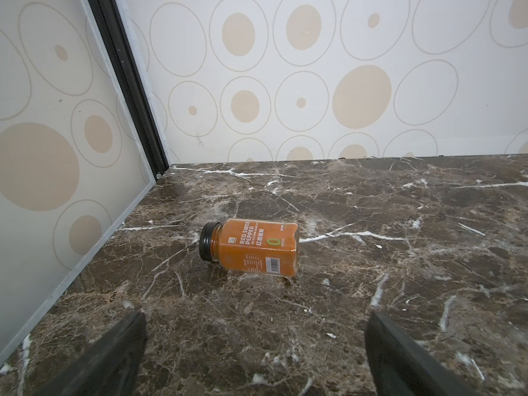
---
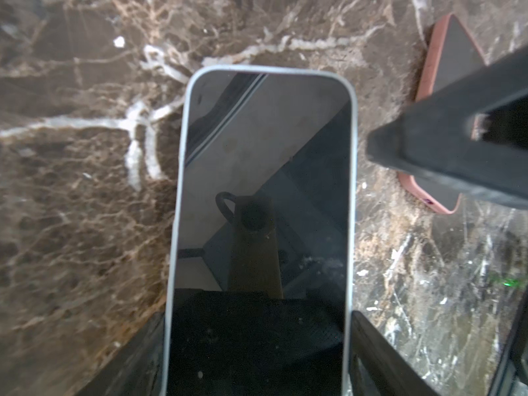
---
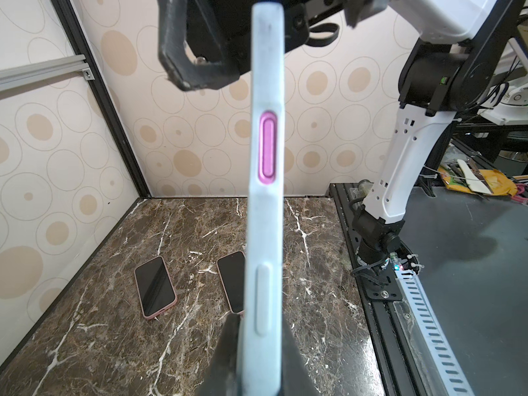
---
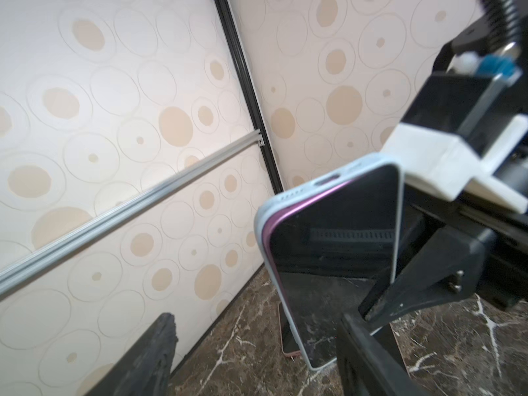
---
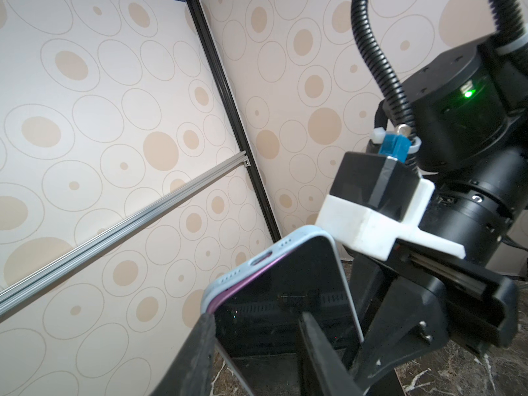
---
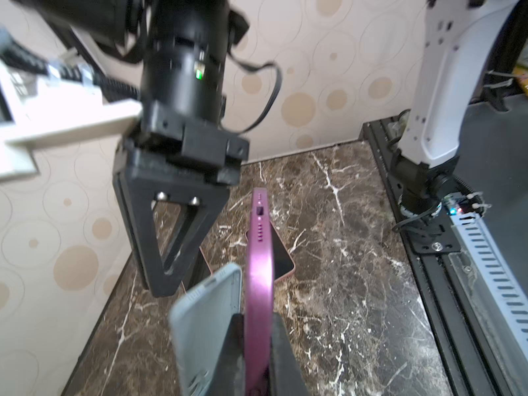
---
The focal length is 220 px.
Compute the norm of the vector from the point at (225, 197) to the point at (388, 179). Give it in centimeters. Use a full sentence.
The actual distance between the point at (225, 197) and the point at (388, 179) is close to 50.1 cm.
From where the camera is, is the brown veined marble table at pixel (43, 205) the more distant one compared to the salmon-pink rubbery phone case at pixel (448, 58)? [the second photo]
No.
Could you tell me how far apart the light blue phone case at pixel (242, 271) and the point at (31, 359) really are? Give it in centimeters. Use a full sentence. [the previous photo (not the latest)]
The Euclidean distance from the light blue phone case at pixel (242, 271) to the point at (31, 359) measures 58.6 cm.
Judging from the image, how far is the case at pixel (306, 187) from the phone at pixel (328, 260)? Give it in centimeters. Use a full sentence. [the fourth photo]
Measured in 3D, the distance from the case at pixel (306, 187) to the phone at pixel (328, 260) is 4.1 cm.
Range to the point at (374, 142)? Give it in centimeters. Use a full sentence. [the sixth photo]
Looking through the camera, the point at (374, 142) is about 62.7 cm away.
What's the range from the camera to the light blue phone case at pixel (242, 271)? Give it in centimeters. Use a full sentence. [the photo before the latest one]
Relative to the camera, the light blue phone case at pixel (242, 271) sits at a depth of 10.6 cm.
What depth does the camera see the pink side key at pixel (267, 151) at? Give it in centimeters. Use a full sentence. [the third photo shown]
Along the camera's viewing axis, the pink side key at pixel (267, 151) is 6.5 cm out.
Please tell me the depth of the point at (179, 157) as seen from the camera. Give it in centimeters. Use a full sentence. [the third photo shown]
The estimated depth of the point at (179, 157) from the camera is 79.4 cm.
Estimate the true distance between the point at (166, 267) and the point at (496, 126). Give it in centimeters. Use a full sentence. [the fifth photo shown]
From the point at (166, 267) to the point at (496, 126) it is 67.8 cm.
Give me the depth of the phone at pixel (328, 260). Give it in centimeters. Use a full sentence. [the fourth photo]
The estimated depth of the phone at pixel (328, 260) from the camera is 11.6 cm.
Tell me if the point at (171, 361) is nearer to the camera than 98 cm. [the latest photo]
Yes.
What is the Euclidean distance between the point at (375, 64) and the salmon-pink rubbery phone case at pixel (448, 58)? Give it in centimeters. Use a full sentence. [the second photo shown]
The salmon-pink rubbery phone case at pixel (448, 58) lies at a distance from the point at (375, 64) of about 7.8 cm.
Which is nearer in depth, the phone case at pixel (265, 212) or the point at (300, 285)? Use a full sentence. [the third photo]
Between the phone case at pixel (265, 212) and the point at (300, 285), the lens is nearest to the phone case at pixel (265, 212).
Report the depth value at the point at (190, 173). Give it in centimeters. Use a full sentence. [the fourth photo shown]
The point at (190, 173) appears at a camera distance of 64.6 cm.
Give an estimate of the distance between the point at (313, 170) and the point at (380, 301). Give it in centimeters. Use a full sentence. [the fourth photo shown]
In the real scene, the point at (313, 170) and the point at (380, 301) are separated by 70.3 cm, point to point.
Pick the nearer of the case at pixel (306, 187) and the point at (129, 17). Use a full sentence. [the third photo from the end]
Between the case at pixel (306, 187) and the point at (129, 17), the one more in the foreground is the case at pixel (306, 187).
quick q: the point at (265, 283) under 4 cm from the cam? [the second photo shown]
No.
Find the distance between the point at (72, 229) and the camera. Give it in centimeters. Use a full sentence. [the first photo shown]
The point at (72, 229) lies at roughly 31.7 cm from the camera.
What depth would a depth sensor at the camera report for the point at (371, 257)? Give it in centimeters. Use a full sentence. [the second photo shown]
From the lens, the point at (371, 257) is about 16.1 cm away.
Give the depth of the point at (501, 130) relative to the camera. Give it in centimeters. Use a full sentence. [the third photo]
The point at (501, 130) has a depth from the camera of 101.4 cm.
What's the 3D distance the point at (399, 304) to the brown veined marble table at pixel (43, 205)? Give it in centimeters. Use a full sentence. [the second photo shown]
As the crow flies, the point at (399, 304) to the brown veined marble table at pixel (43, 205) is 22.3 cm.
